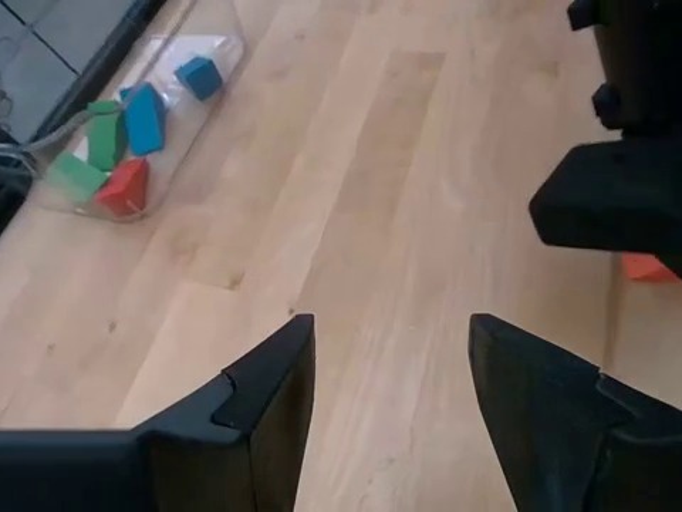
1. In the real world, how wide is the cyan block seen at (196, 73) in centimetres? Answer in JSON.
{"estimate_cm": 3.8}
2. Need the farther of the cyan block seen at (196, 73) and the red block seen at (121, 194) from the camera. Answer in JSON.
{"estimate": "cyan block"}
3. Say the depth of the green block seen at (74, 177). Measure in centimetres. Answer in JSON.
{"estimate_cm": 38.0}
